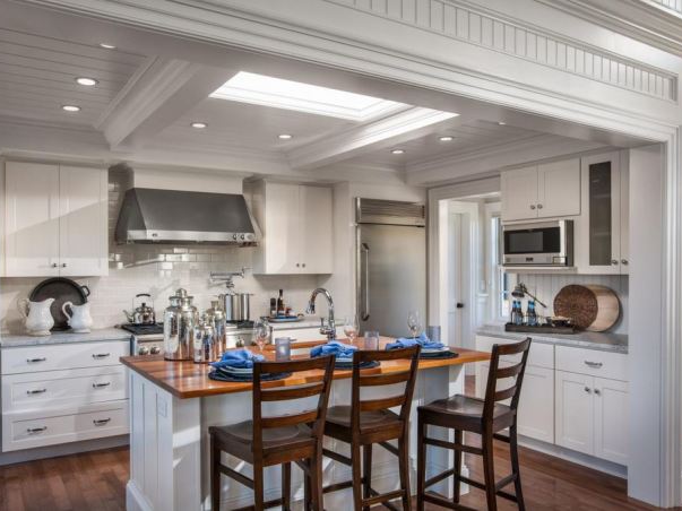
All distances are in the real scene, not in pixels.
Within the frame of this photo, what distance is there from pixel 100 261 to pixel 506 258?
337cm

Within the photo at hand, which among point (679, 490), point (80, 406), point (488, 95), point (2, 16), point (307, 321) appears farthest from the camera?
point (307, 321)

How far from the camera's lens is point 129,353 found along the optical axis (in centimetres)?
474

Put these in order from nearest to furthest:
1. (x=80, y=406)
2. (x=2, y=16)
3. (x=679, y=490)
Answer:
(x=2, y=16) → (x=679, y=490) → (x=80, y=406)

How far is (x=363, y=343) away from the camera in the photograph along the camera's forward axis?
3.71 metres

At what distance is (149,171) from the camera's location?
5112mm

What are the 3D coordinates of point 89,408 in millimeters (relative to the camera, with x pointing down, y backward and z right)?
(1173, -4601, -1923)

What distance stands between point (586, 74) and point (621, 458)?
247 cm

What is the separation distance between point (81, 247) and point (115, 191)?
0.67 meters

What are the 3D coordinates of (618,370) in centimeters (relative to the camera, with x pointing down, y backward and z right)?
(76, -400, 183)

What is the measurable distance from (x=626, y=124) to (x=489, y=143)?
1.67 meters

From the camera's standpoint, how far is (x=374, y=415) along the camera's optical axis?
10.1ft

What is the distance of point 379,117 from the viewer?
165 inches

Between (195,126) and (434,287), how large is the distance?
3063mm

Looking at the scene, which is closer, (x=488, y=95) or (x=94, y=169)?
(x=488, y=95)

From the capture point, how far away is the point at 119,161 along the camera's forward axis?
15.8ft

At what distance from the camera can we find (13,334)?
481 centimetres

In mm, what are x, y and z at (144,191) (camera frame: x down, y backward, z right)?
(-537, -5057, -1655)

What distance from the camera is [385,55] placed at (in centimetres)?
239

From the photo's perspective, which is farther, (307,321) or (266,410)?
(307,321)

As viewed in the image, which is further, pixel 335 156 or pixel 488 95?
pixel 335 156

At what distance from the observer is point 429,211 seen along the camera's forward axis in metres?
6.33

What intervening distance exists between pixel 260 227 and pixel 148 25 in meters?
3.94
